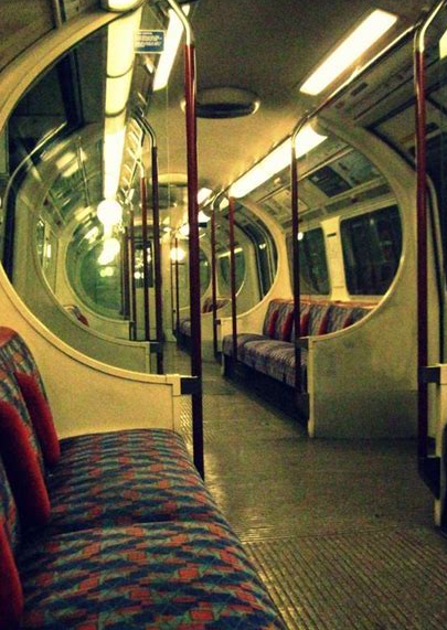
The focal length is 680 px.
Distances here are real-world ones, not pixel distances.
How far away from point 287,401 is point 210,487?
113 inches

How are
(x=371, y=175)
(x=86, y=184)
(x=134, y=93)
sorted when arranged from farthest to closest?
1. (x=86, y=184)
2. (x=371, y=175)
3. (x=134, y=93)

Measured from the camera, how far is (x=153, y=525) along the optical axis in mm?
2126

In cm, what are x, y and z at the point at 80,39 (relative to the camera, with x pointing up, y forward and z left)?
(134, 333, 70)

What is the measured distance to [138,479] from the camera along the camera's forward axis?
259 centimetres

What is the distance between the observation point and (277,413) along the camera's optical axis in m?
7.23

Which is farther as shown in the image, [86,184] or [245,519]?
[86,184]

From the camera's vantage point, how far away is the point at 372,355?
5884mm

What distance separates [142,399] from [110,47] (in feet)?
7.33

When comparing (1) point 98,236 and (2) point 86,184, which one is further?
(1) point 98,236

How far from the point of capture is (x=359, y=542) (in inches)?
133

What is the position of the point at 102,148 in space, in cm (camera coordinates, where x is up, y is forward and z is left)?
(192, 788, 140)

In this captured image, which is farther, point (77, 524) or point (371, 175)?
point (371, 175)

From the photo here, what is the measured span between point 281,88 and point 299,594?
4605 millimetres

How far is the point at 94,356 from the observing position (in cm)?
640

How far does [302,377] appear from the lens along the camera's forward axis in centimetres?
633

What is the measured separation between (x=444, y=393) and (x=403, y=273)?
7.93ft

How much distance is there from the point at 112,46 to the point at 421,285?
2403 millimetres

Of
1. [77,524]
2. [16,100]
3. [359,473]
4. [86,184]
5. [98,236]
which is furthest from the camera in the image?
[98,236]

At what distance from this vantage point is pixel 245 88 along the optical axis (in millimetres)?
6183

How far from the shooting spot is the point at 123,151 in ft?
26.6

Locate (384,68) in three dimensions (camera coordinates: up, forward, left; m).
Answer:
(1.82, 5.06, -1.19)

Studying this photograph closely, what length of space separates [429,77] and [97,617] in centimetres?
467
